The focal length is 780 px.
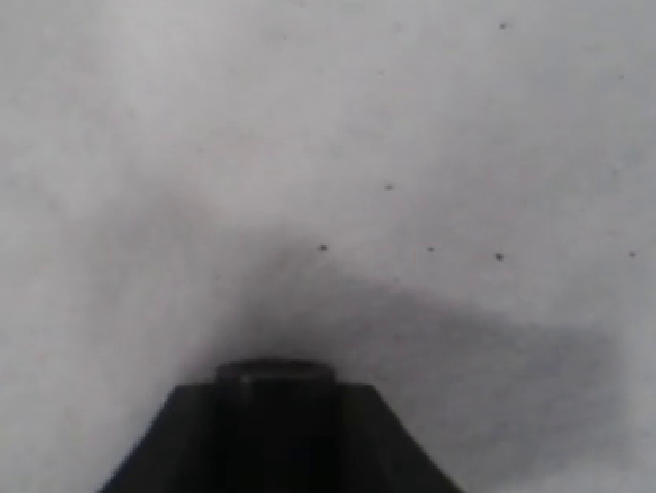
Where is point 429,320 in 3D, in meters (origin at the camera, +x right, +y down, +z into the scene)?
(0.017, 0.012, 0.132)

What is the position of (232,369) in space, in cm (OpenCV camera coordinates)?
(-1.4, 1.8, 11.6)

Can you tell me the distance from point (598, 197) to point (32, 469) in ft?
0.34

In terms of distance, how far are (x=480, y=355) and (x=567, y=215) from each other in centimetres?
2.8

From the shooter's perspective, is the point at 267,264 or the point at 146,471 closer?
the point at 146,471

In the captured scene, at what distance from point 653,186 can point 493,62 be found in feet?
0.11

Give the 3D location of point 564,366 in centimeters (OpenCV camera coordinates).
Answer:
(3.9, 2.0, 13.6)

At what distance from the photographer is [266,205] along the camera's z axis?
0.13m

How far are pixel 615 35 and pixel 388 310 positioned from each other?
2.33 inches

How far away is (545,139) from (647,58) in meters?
0.02

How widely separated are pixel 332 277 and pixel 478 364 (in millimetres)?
29

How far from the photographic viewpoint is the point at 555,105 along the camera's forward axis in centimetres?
13.4

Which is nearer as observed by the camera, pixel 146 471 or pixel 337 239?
pixel 146 471

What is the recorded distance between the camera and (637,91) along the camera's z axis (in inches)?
5.36

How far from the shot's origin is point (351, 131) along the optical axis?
12.9 centimetres

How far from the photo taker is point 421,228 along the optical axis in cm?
13.1

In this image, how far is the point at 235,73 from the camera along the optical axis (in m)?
0.13

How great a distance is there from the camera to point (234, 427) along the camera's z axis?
10.4 centimetres

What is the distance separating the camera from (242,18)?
12.6 cm

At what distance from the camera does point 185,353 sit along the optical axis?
0.13 metres
